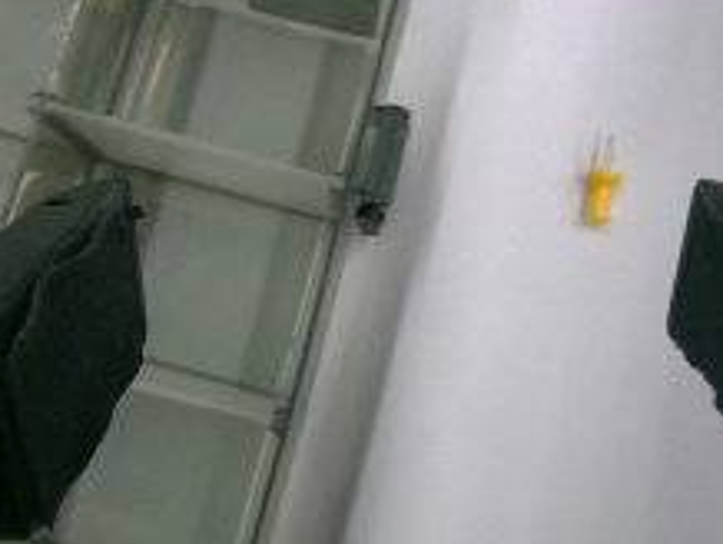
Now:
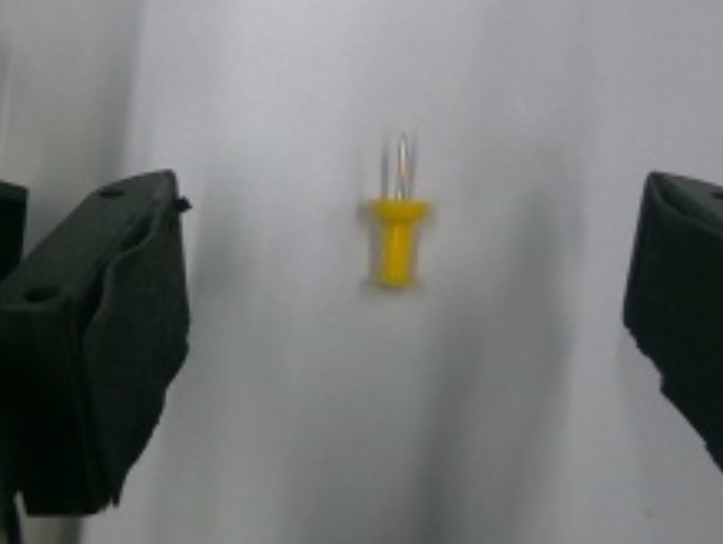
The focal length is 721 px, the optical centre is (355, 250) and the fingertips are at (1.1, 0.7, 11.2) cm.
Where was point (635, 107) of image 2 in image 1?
out of view
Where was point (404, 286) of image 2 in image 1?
[601, 223]
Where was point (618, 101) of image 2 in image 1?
out of view
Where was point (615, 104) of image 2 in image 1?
out of view
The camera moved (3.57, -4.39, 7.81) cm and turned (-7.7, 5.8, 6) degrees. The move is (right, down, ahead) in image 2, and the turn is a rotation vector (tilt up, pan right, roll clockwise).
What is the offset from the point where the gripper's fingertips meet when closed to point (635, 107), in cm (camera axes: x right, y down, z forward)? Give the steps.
Same point in image 1: out of view, so can't triangulate
Depth by eye ≈ 11.9 cm
Right of the camera = (x - centre x) · depth / focal length = (635 - 355) · 11.9 / 721 = 4.6 cm
Down from the camera = (y - centre y) · depth / focal length = (107 - 250) · 11.9 / 721 = -2.4 cm
From the fingertips = (right, down, depth) - fingertips = (4.6, -2.4, 11.9) - (1.1, 0.7, 11.2) = (3.5, -3.1, 0.7) cm
Between the fingers? no
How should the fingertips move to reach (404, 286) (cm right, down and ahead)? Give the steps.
Same point in image 1: (601, 223)
Lens distortion: small
With the camera's turn undone = (601, 223) rotated by (7.7, -5.8, -6) degrees = (516, 105)
Shift in y = 105 - 286 = -181 px
Pixels from centre = 105 - 250 = -145 px
Depth = (focal length · move down - pixels from centre · move ahead) / shift = (721 · (-4.39) - (-145) · 7.81) / (-181) = (-3165.19 - (-1132.45)) / (-181) = -2032.74 / (-181) = 11.2 cm
Right of the camera = (x - centre x) · depth / focal length = (404 - 355) · 11.2 / 721 = 0.8 cm
Down from the camera = (y - centre y) · depth / focal length = (286 - 250) · 11.2 / 721 = 0.6 cm
From the fingertips = (right, down, depth) - fingertips = (0.8, 0.6, 11.2) - (1.1, 0.7, 11.2) = (-0.3, -0.1, 0.0) cm
Between the fingers? yes
